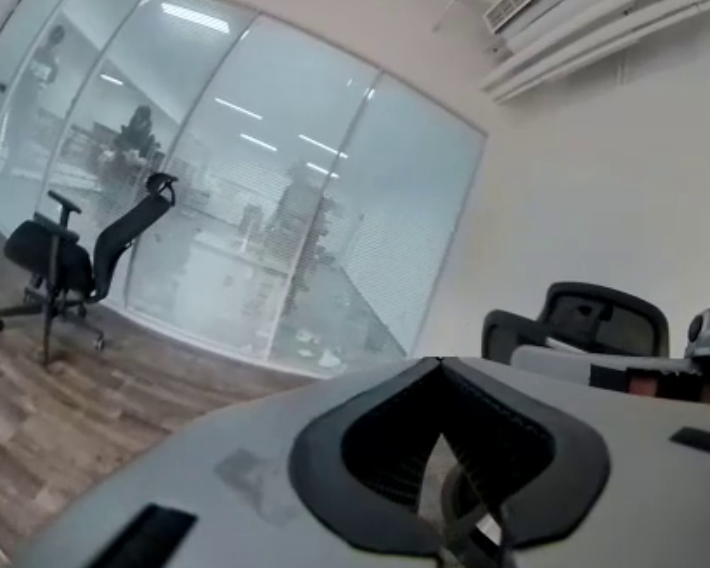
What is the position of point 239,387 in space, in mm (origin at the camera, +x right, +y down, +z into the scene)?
(-763, 677, 1744)

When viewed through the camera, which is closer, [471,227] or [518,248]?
[518,248]

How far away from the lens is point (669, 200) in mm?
646

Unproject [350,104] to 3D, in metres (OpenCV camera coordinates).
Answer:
(-0.101, -1.336, 1.726)

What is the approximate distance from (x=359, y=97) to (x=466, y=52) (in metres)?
1.204

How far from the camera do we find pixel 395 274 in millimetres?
2055

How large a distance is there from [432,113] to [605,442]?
234.8 centimetres

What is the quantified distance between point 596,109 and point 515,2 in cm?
99.0

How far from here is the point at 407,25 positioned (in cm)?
155.4

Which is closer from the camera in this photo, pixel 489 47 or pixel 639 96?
pixel 639 96

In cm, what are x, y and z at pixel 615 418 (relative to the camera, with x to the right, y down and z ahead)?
(6.4, 4.1, 4.5)

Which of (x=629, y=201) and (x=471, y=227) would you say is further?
(x=471, y=227)

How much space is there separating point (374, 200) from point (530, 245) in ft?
3.955

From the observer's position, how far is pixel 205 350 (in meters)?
1.917

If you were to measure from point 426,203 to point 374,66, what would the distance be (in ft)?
4.000

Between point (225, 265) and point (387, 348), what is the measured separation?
53.47 inches

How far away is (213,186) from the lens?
173.5cm

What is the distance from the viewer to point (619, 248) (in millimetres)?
927

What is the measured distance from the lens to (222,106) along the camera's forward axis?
1.613 m

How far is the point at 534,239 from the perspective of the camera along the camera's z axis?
149.9 centimetres

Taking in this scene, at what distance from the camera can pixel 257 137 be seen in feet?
5.584
